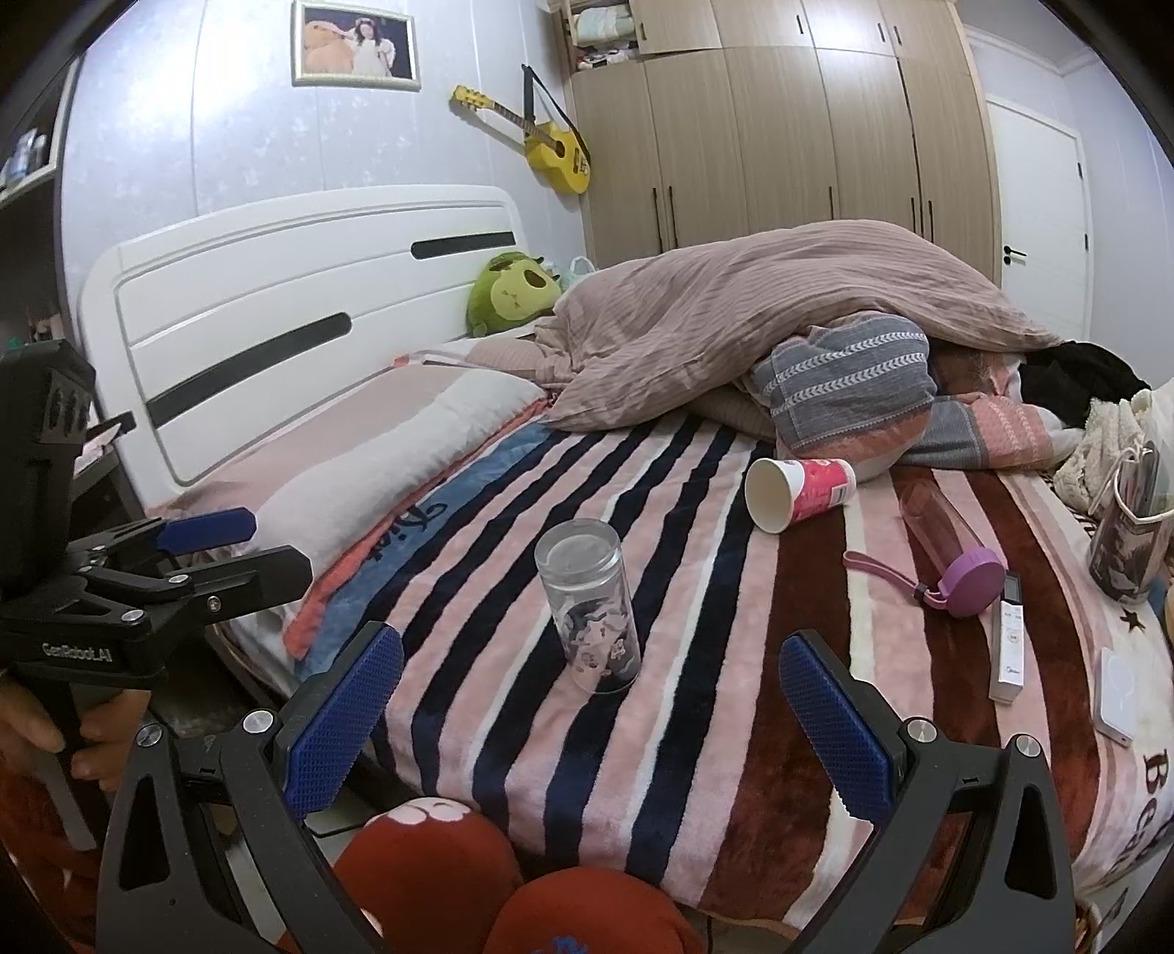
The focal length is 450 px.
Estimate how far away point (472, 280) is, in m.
1.24
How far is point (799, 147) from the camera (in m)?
1.38
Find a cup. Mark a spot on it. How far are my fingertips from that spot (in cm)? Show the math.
Where the fingertips would meet: at (588, 625), depth ~ 12.9 cm
Cup: at (587, 607), depth ~ 29.1 cm
Ahead = object depth - fingertip depth = 29.1 - 12.9 = 16.2 cm
Right of the fingertips ~ 0.1 cm
Down from the fingertips ~ 3.3 cm
Distance = sqrt(ahead**2 + right**2 + down**2) = sqrt(16.2**2 + 0.1**2 + 3.3**2) = 16.5 cm
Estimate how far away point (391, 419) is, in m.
0.71
